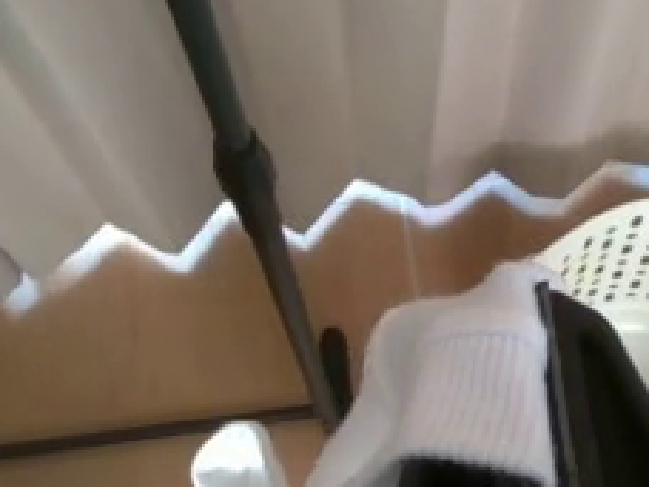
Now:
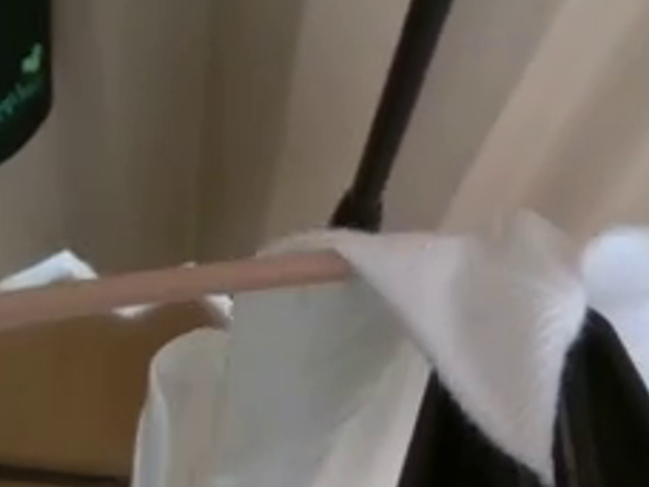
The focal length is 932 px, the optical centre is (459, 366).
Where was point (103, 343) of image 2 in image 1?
[169, 298]
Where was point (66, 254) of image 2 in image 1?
[107, 227]
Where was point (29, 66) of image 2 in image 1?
out of view
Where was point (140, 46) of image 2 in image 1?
out of view
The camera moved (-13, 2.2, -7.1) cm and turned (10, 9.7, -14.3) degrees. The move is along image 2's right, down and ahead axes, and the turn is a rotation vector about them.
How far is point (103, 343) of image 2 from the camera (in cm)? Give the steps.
Match in image 1: (169, 298)
Lens distortion: small
Without the rotation = (169, 298) rotated by (-10, -9.7, 14.3) degrees = (-5, 366)
Parallax in x = -5 - 103 = -108 px
Pixels from centre = -5 - 459 = -464 px
Depth = (focal length * move right - pixels from centre * move ahead) / parallax = (932 * (-13) - (-464) * (-7.1)) / (-108) = (-12116 - 3294.4) / (-108) = -15410.4 / (-108) = 142.7 cm
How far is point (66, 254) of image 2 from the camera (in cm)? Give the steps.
Match in image 1: (107, 227)
Lens distortion: small
Without the rotation = (107, 227) rotated by (-10, -9.7, 14.3) degrees = (-48, 277)
Parallax in x = -48 - 66 = -114 px
Pixels from centre = -48 - 459 = -507 px
Depth = (focal length * move right - pixels from centre * move ahead) / parallax = (932 * (-13) - (-507) * (-7.1)) / (-114) = (-12116 - 3599.7) / (-114) = -15715.7 / (-114) = 137.9 cm
